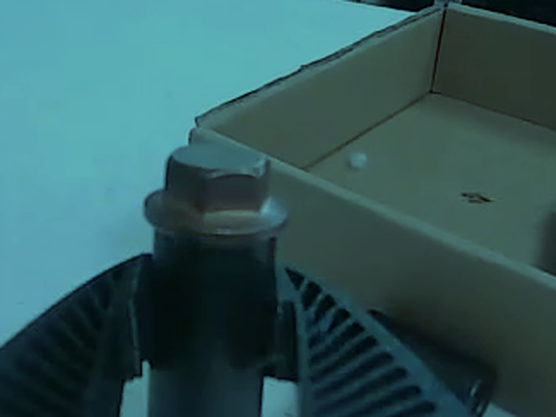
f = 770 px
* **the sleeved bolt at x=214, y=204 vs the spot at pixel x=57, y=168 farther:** the spot at pixel x=57, y=168
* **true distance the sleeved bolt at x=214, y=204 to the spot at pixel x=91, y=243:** 7.3 inches
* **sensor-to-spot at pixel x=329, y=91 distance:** 13.5 inches
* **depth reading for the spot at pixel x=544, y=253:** 11.9 inches
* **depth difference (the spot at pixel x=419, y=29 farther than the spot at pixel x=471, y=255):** 6.3 inches
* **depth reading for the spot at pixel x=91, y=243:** 11.5 inches
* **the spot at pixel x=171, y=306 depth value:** 4.9 inches
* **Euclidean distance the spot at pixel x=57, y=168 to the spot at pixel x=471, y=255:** 7.6 inches
